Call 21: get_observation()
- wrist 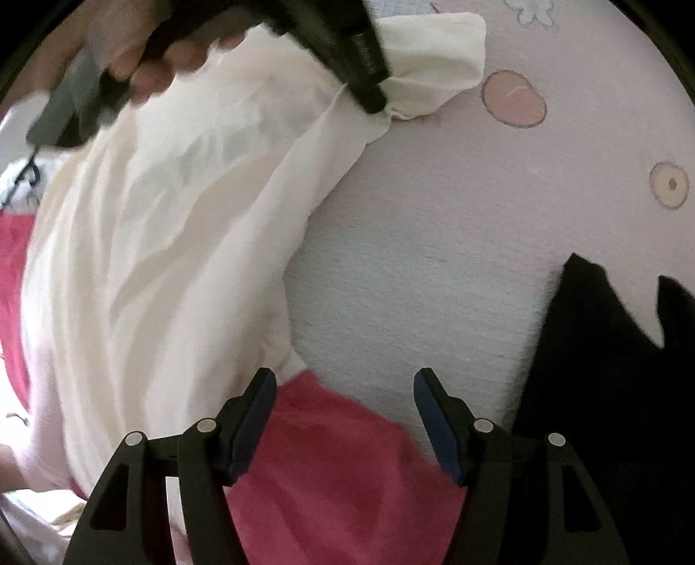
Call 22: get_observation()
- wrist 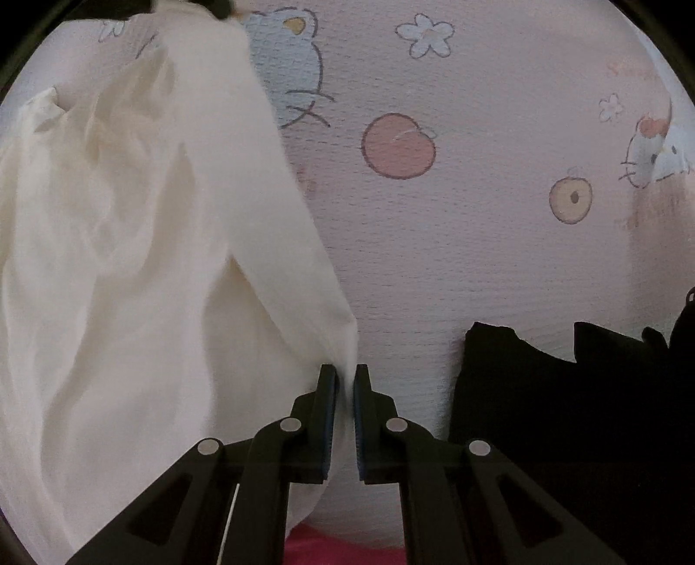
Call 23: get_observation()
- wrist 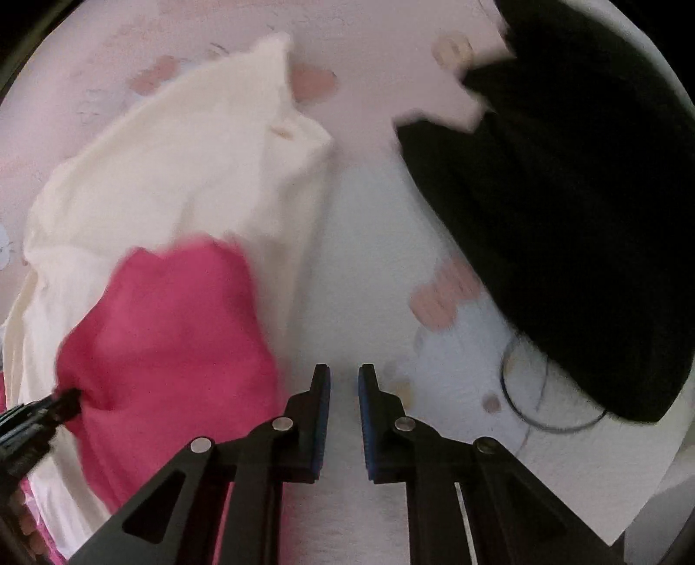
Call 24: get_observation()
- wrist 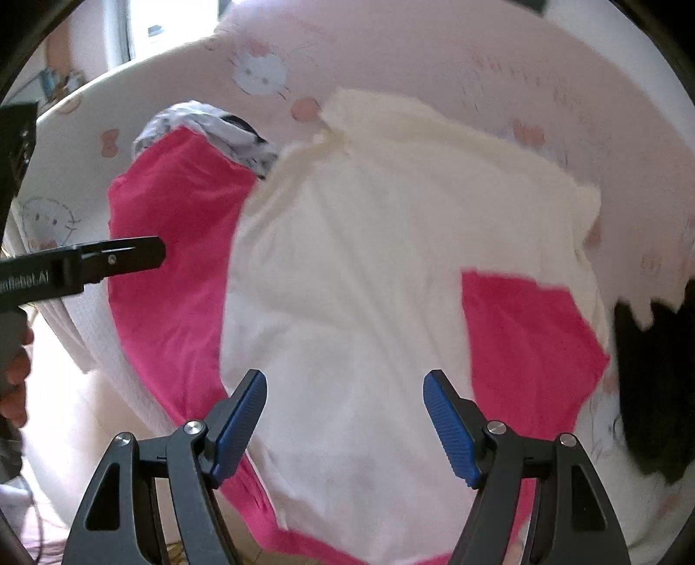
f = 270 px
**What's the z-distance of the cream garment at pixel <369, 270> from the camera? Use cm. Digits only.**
25.8

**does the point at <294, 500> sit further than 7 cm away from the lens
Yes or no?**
Yes

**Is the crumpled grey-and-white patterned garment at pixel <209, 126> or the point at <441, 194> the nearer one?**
crumpled grey-and-white patterned garment at pixel <209, 126>

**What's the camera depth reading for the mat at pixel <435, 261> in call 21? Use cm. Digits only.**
13.8

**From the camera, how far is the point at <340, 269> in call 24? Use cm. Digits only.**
25.5

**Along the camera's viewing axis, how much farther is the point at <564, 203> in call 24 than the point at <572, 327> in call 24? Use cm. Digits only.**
9.0

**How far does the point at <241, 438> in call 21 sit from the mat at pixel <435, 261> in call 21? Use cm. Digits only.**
12.2

